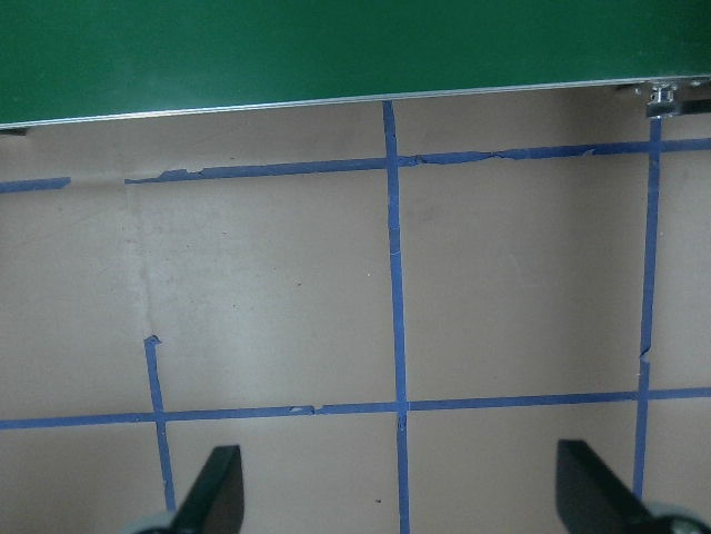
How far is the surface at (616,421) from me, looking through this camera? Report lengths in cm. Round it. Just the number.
51
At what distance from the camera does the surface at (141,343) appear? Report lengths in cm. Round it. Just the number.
51
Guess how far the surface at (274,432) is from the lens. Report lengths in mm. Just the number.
523
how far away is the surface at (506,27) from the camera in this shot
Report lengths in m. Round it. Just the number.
0.38
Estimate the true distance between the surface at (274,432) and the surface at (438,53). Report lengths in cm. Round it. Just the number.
38
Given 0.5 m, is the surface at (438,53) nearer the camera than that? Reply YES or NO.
YES
